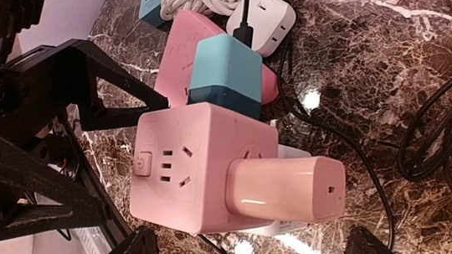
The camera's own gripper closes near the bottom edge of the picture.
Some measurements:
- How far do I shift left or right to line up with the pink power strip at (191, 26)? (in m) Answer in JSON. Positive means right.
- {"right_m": -0.060}
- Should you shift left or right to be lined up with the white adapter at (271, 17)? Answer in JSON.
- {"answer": "right"}
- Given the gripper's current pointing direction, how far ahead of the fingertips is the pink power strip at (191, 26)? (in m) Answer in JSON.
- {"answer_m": 0.210}
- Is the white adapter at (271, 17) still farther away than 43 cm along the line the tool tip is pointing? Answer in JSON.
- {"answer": false}
